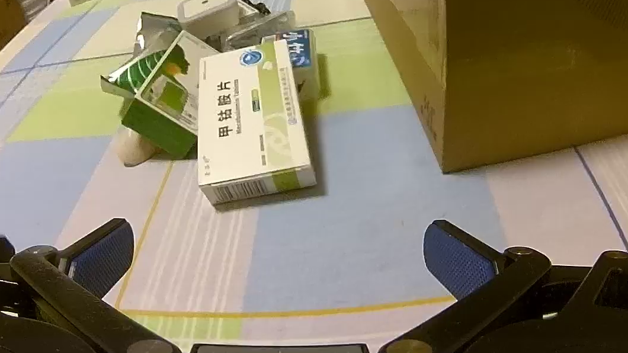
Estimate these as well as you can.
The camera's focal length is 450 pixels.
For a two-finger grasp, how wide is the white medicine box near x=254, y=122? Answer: About 2.8 inches
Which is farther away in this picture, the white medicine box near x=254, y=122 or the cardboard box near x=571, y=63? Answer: The white medicine box
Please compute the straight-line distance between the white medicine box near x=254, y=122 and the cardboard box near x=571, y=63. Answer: About 8.2 inches
